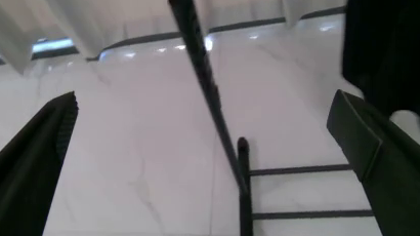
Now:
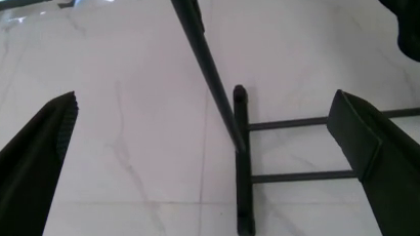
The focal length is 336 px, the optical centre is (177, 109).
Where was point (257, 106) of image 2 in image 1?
[257, 155]
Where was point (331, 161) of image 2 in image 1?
[319, 202]
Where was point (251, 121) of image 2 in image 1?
[252, 168]
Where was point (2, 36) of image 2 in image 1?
[35, 82]
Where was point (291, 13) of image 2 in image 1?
[285, 77]
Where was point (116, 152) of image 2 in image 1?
[137, 190]
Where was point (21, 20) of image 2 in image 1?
[50, 69]
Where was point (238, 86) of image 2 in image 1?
[241, 138]
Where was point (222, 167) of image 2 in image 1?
[228, 206]
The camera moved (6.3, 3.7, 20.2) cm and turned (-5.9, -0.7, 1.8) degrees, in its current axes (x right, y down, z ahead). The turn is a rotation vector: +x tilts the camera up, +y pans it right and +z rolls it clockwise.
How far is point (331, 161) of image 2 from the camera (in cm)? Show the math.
Match in image 1: (319, 202)
Lens distortion: small
Corrected for the turn = (319, 202) rotated by (5.9, 0.7, -1.8) degrees = (323, 162)
Shift in x = 323 - 331 = -8 px, too small to triangulate
Depth by eye ≈ 79.2 cm
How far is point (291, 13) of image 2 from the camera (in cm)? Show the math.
Match in image 1: (285, 77)
Lens distortion: small
Corrected for the turn = (285, 77) rotated by (5.9, 0.7, -1.8) degrees = (290, 38)
Shift in y = 38 - 13 = 25 px
Pixels from centre = 38 - 109 = -71 px
Depth = (focal length · move down - pixels from centre · move ahead) / shift = (336 · 3.7 - (-71) · 20.2) / 25 = (1243.2 - (-1434.2)) / 25 = 2677.4 / 25 = 107.1 cm
